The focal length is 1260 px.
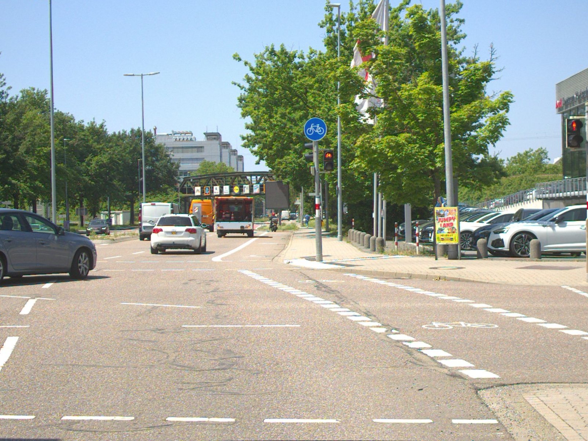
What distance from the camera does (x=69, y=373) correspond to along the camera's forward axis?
11.1 metres

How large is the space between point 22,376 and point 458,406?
12.6 feet

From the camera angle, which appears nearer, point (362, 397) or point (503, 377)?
point (362, 397)

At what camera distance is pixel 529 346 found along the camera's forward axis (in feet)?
42.4

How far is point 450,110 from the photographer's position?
1297 inches

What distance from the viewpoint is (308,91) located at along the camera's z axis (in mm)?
65484

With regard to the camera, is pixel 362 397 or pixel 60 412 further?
pixel 362 397

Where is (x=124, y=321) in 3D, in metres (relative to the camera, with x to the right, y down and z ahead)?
(-2.12, 1.25, 15.81)

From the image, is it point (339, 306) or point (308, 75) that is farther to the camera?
point (308, 75)

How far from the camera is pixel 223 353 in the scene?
12.4 m

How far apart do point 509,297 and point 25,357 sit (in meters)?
9.32

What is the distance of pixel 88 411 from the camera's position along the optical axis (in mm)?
9106

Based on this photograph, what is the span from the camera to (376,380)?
415 inches

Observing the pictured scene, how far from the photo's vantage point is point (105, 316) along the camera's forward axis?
53.9 feet

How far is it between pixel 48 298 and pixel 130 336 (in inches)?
238

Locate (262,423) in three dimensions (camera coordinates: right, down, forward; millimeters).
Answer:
(-215, 1365, 8546)

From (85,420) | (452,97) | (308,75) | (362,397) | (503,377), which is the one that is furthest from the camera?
(308,75)

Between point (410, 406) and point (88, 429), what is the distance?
2.37 m

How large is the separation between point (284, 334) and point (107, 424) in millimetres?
5595

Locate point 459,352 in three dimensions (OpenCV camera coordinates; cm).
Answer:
(163, 129, 1240)

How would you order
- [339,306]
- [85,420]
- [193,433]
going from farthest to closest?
[339,306] > [85,420] > [193,433]

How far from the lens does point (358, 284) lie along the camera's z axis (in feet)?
74.8

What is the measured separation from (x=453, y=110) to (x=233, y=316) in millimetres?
19288
